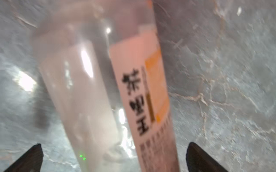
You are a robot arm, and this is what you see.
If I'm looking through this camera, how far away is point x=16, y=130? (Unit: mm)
97 millimeters

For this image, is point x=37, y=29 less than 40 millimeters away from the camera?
no

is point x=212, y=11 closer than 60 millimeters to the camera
no

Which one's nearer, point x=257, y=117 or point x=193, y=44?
point x=193, y=44

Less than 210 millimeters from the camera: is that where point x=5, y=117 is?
yes

